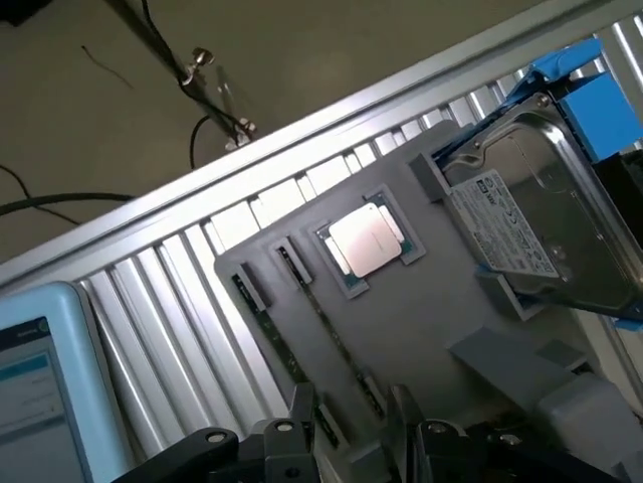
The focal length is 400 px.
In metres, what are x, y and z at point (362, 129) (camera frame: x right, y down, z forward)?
(0.031, -0.087, 0.295)

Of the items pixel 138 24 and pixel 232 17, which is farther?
pixel 232 17

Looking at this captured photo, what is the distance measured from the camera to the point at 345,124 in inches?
11.74

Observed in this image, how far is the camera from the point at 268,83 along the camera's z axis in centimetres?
113.2

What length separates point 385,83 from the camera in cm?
29.5

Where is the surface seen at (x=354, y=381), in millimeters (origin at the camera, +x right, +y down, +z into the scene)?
(23, 94, 273)

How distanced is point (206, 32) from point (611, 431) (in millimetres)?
1294

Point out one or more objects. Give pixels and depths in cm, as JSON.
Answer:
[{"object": "silver processor chip", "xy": [367, 240], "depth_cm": 27.3}, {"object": "ram", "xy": [324, 315], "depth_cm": 28.5}, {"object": "pale blue screen", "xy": [30, 382], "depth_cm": 26.3}, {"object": "grey parts tray", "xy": [422, 322], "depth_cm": 28.6}]

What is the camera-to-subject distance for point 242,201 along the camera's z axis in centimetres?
29.5

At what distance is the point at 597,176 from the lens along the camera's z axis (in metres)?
0.140

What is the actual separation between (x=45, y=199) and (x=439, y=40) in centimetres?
111.0

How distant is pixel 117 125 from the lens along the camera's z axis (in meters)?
1.118

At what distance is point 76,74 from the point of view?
1.127 m

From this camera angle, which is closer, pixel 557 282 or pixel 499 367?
pixel 557 282

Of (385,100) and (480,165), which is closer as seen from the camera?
(480,165)

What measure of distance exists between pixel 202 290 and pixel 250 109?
943 millimetres

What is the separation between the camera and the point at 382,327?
0.938 ft

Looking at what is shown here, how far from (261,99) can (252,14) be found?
0.257 m
